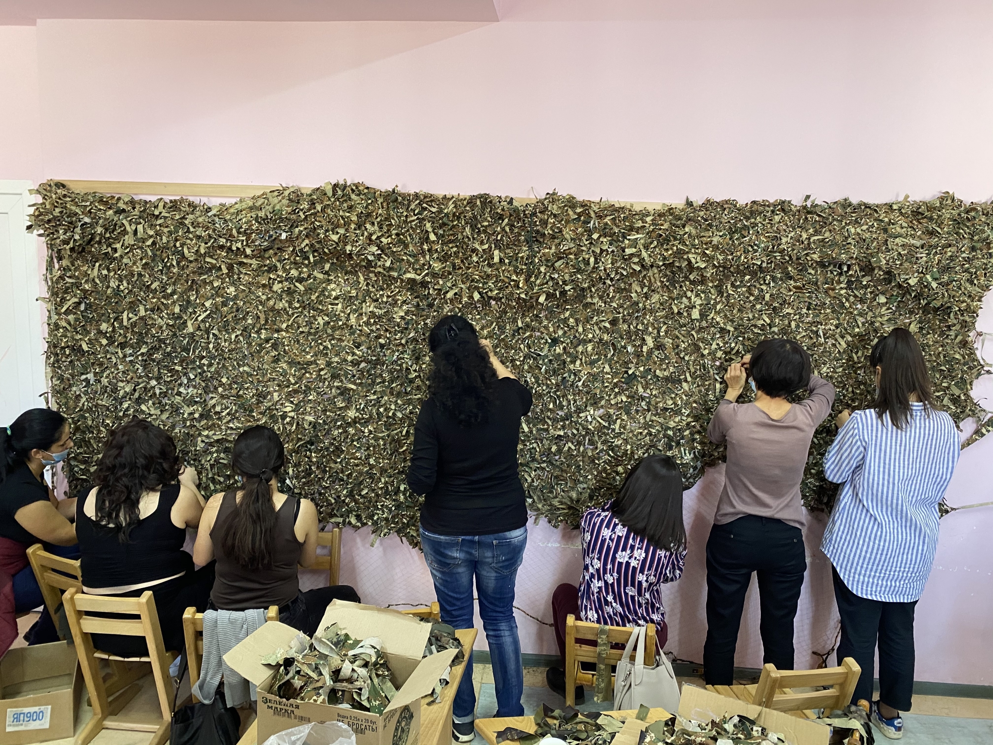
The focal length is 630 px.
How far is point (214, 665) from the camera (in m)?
2.025
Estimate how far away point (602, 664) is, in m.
1.961
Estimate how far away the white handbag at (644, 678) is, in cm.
179.8
